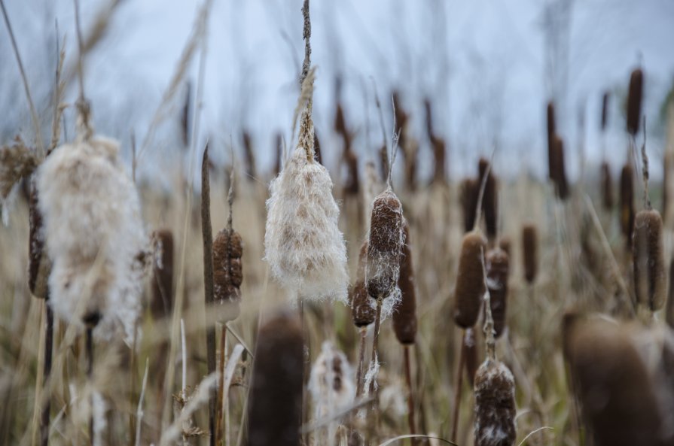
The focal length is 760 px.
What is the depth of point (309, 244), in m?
0.699
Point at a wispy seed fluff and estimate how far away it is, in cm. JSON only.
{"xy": [92, 237], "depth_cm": 63.4}
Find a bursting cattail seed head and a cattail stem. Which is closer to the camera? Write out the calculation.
Bursting cattail seed head: pixel (305, 226), depth ≈ 69.8 cm
Cattail stem: pixel (458, 388), depth ≈ 89.7 cm
Depths: 69.8 < 89.7
Closer to the camera: bursting cattail seed head
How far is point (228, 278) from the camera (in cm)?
72.9
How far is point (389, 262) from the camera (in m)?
0.686
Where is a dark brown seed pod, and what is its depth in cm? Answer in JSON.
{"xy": [407, 297], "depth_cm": 80.7}
